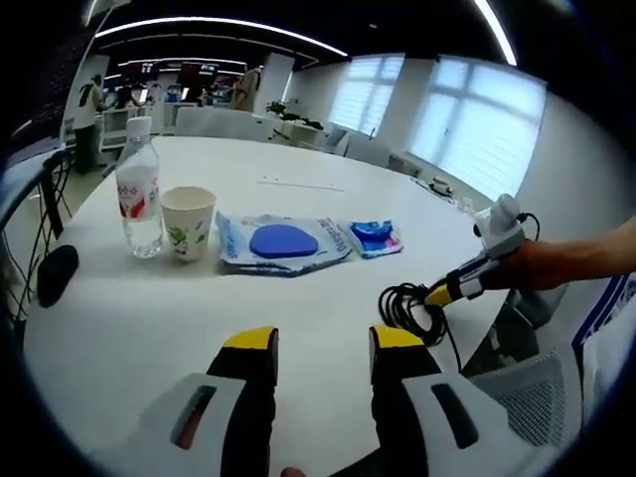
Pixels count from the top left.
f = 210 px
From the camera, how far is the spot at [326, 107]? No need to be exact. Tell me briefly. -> The camera is separated from the spot at [326, 107] by 167 in.
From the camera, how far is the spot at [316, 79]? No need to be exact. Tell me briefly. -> The camera is separated from the spot at [316, 79] by 177 in.
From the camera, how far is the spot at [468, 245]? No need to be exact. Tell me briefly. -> The camera is separated from the spot at [468, 245] by 25 in.
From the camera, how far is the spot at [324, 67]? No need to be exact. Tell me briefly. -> The camera is separated from the spot at [324, 67] by 166 in.
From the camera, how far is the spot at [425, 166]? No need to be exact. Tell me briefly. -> The camera is separated from the spot at [425, 166] by 97 in.
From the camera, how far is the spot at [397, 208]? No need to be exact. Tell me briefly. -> The camera is separated from the spot at [397, 208] by 27 in.
